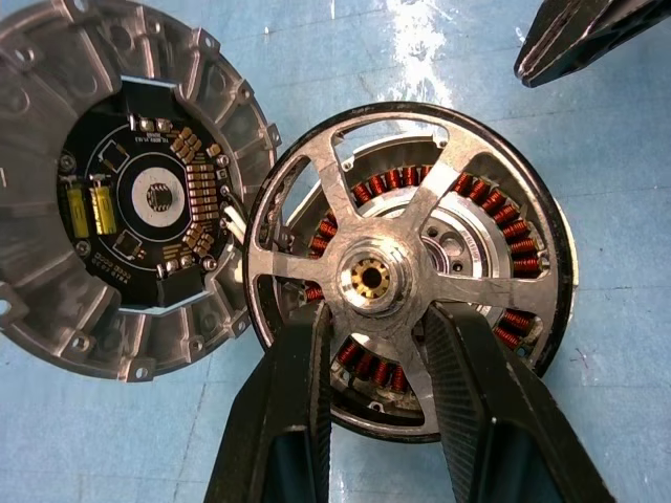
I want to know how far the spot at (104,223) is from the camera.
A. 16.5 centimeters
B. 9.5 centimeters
B
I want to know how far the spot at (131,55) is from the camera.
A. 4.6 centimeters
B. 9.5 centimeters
B
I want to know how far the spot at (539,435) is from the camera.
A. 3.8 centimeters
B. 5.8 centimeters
B
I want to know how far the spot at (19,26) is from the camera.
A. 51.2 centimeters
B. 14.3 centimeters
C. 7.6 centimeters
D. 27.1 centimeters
C
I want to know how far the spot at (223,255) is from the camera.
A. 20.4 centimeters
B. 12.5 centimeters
B
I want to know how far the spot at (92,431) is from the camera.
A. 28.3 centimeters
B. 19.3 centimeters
B
